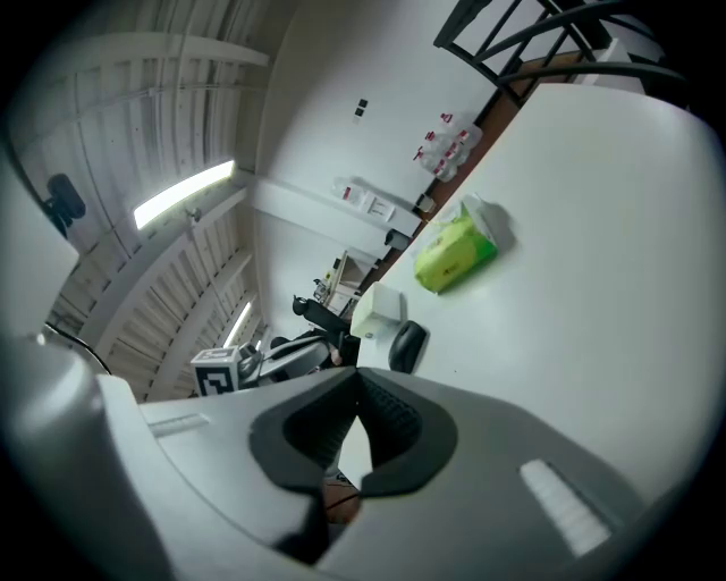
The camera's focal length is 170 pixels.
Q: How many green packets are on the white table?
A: There is one green packet.
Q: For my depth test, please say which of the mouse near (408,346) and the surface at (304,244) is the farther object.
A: surface at (304,244)
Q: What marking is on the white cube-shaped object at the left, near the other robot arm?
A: A black-and-white square marker pattern
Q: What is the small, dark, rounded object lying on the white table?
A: A computer mouse
